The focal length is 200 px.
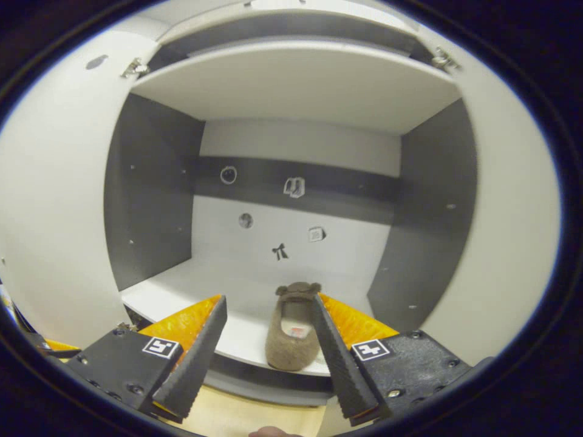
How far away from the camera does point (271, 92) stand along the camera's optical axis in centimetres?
26.7

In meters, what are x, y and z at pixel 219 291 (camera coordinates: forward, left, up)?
(0.362, 0.148, -0.174)

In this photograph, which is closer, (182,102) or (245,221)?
(182,102)

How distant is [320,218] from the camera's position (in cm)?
42.1

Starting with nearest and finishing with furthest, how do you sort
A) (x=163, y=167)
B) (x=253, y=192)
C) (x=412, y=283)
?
(x=412, y=283) < (x=163, y=167) < (x=253, y=192)

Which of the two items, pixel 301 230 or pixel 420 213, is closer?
pixel 420 213

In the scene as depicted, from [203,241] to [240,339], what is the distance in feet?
1.083

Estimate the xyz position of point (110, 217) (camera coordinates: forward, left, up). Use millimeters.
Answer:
(220, 302, 5)

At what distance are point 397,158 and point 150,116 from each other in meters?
0.530

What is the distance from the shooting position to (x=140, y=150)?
0.860 feet

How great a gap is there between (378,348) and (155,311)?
0.344m

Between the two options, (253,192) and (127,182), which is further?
(253,192)

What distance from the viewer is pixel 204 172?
459 millimetres

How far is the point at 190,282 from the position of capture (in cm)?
36.7

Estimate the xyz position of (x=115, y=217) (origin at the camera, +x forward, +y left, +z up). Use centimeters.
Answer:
(23.2, 30.1, 0.5)

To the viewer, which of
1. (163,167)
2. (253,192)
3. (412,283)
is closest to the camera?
(412,283)

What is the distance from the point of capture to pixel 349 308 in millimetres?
118

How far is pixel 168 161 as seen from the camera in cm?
34.9

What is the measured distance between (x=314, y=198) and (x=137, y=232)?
0.382 meters

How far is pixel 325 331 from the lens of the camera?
10.1 centimetres

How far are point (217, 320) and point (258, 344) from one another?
17.7cm

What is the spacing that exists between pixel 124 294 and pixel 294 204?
427 mm

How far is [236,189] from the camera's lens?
449mm
